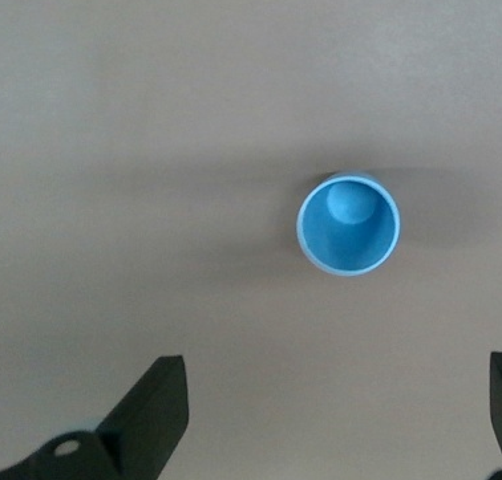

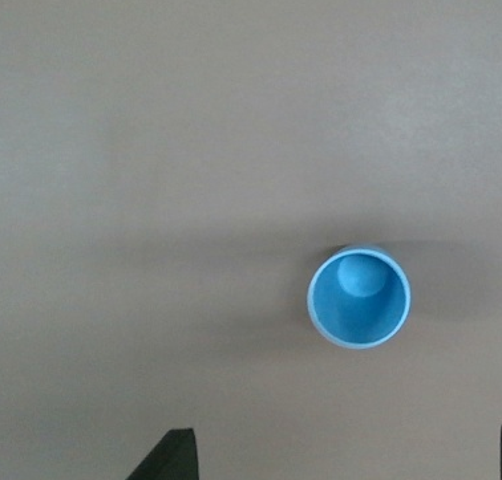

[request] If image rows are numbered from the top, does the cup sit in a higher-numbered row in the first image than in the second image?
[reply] no
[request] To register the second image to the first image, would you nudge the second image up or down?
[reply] up
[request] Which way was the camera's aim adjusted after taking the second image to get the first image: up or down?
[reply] down
